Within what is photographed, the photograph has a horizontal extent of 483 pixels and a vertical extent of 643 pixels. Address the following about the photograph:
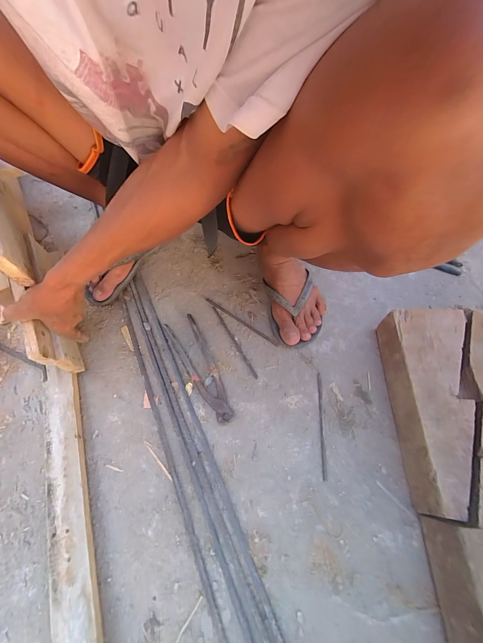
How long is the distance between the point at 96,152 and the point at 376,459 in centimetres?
60.7

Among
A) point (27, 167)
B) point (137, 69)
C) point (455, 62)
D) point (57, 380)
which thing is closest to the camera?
point (455, 62)

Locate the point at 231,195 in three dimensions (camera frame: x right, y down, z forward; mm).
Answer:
(-11, -143, 293)

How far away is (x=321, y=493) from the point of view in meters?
0.39

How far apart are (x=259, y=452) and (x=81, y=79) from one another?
483 millimetres

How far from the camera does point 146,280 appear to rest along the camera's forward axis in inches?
22.36

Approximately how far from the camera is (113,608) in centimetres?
33.4

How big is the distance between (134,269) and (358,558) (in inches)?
24.56

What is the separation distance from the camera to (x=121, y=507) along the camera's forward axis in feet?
1.26

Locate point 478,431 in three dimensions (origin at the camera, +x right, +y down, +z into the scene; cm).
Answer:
(31.7, 14.8, 34.6)

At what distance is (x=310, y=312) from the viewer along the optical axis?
0.51 m

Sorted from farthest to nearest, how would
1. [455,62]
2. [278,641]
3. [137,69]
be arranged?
1. [278,641]
2. [137,69]
3. [455,62]

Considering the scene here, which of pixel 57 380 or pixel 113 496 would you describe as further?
pixel 57 380

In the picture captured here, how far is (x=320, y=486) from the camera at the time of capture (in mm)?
391

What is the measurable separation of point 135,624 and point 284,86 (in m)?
0.57

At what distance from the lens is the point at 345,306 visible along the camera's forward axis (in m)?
0.54

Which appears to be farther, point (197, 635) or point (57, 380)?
point (57, 380)

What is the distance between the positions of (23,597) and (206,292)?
52.3 cm

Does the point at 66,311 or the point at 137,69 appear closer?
the point at 137,69

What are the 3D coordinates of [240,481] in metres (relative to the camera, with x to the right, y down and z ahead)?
(-0.002, 0.248, 0.398)

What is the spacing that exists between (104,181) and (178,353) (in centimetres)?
29.6

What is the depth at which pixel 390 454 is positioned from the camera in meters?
0.42

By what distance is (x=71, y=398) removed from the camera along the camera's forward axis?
1.422 ft
